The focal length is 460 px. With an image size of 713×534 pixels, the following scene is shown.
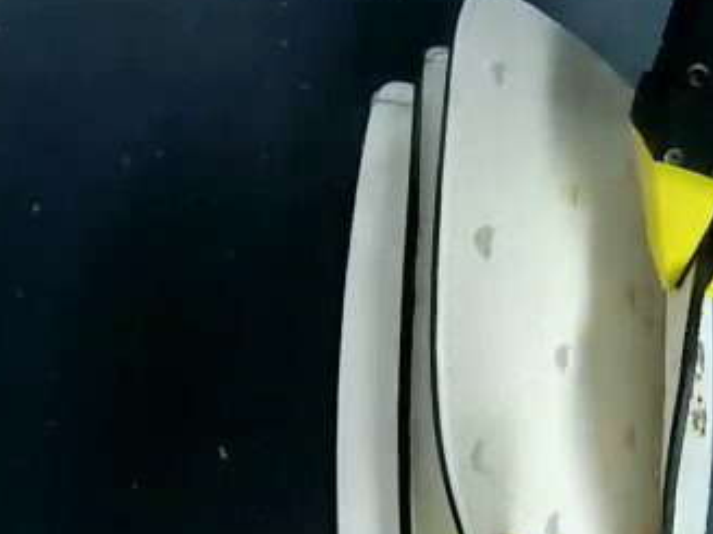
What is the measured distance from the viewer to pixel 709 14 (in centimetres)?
6.1

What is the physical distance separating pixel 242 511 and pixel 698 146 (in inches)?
5.99

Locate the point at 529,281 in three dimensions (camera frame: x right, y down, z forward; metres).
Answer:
(0.044, 0.003, 0.113)

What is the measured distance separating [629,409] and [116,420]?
16.3 centimetres

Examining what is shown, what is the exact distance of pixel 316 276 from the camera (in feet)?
0.471

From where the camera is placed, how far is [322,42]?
0.529ft

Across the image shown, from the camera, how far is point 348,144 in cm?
15.6

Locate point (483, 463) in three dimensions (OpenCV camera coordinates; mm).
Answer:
(28, 45, 96)

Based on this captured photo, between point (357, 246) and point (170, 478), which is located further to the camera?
point (357, 246)

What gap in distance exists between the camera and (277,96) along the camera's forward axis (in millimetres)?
152

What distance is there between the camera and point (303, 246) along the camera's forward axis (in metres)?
0.144

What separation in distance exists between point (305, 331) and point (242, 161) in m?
0.058

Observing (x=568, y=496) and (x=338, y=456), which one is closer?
(x=568, y=496)

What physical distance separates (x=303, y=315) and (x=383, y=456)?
5.0cm

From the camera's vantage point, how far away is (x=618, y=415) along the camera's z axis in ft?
0.406

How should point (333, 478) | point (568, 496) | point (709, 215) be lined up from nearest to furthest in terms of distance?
point (709, 215)
point (568, 496)
point (333, 478)

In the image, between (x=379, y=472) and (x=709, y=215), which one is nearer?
(x=709, y=215)

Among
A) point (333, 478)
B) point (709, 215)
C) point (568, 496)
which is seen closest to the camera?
point (709, 215)

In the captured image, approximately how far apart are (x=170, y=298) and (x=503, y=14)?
127 mm

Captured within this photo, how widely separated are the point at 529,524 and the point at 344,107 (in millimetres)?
146

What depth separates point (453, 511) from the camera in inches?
3.47

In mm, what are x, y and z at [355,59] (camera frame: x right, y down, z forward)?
(-5, -79, 163)

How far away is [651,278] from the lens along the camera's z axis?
0.138 metres
